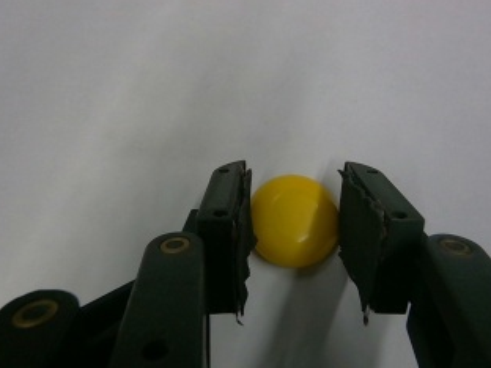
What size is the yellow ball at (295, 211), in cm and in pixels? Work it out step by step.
Real size ≈ 2.5 cm
Opposite edges: (295, 175), (295, 266)
Apparent size = 266 − 175 = 91 px
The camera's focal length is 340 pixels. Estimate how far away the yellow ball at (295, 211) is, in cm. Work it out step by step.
Depth = focal length × real size / apparent size = 340 × 2.5 / 91 = 9.3 cm
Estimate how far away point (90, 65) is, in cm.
13.2
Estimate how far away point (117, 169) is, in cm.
12.0
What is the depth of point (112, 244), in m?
0.114
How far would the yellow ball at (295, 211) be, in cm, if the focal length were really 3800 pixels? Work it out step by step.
Depth = focal length × real size / apparent size = 3800 × 2.5 / 91 = 104.4 cm
